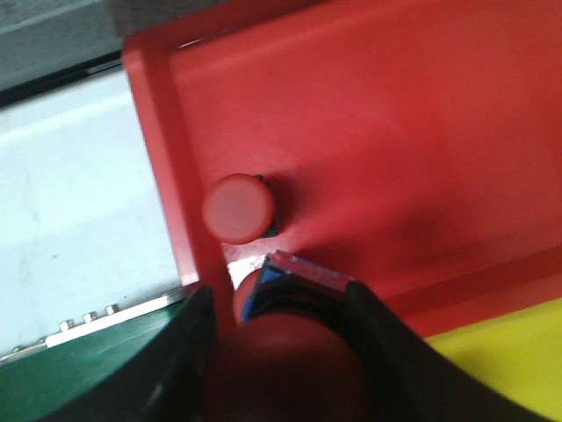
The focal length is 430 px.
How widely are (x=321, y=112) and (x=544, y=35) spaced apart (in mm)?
158

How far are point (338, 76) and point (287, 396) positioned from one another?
0.842 feet

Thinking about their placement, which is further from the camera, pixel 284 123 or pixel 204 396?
pixel 284 123

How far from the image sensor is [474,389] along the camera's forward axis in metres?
0.07

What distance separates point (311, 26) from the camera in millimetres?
310

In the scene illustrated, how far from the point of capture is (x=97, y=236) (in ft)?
1.04

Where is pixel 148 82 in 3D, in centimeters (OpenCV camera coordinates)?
(-8.7, -7.9, 29.2)

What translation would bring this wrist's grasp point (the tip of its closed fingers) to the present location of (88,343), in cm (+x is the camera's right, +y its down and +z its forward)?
(-10.7, 4.6, 12.3)

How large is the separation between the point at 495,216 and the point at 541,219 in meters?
0.03

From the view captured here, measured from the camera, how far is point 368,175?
297mm

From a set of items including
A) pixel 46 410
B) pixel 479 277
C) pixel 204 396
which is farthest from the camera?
pixel 479 277

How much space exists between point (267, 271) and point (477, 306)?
174 mm

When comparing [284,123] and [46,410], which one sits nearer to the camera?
[46,410]

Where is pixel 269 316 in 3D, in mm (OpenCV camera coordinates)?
(-2, 26, 98)

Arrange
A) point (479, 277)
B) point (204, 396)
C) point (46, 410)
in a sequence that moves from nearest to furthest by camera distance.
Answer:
1. point (204, 396)
2. point (46, 410)
3. point (479, 277)

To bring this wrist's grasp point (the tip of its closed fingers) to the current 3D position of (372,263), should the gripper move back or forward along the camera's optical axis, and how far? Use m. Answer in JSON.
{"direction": "forward", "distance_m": 0.175}

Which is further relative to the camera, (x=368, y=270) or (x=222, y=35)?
(x=222, y=35)

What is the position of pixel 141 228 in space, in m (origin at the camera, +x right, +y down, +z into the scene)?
(-0.099, 0.020, 0.314)

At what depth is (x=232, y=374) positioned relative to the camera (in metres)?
0.09

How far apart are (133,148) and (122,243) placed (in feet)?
0.23

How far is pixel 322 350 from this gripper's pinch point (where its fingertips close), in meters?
0.03

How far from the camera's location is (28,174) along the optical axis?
0.32 metres

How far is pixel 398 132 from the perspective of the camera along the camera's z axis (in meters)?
0.30

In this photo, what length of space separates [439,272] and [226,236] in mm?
149

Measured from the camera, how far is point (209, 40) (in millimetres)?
314

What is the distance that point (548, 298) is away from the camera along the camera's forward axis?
0.837 ft

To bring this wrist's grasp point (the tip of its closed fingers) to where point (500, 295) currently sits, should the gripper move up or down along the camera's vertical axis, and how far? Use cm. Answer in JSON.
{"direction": "down", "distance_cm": 2.4}
